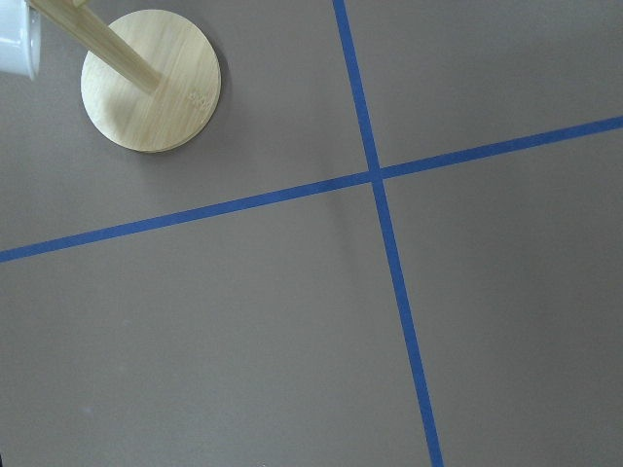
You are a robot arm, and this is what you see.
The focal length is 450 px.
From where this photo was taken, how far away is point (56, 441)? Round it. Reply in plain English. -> Point (56, 441) is at a depth of 0.42 m.
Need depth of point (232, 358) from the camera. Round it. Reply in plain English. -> The picture puts point (232, 358) at a depth of 0.41 m.
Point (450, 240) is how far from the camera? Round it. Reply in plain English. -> The camera's distance to point (450, 240) comes out to 0.40 m.
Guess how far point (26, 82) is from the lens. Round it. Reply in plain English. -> Point (26, 82) sits 0.43 m from the camera.
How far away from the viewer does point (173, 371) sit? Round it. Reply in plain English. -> The estimated depth of point (173, 371) from the camera is 0.42 m.
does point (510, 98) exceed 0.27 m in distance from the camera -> yep
